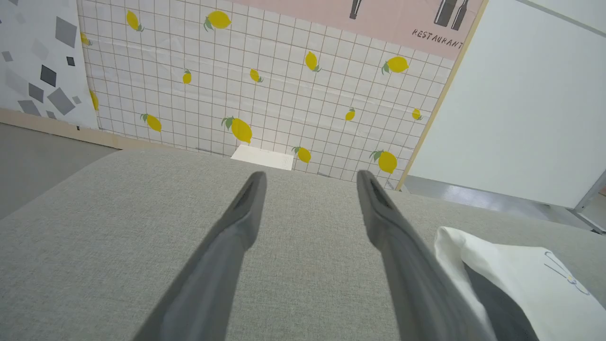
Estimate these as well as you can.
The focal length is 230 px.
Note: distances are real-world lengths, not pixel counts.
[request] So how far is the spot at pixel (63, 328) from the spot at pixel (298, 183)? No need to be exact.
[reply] 305 millimeters
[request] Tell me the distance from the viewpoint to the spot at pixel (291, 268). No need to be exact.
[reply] 240 millimeters
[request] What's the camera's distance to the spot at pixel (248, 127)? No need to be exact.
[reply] 903 millimeters
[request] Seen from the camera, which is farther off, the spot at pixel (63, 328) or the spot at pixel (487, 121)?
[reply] the spot at pixel (487, 121)
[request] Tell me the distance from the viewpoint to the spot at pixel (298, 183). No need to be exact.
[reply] 395 millimeters
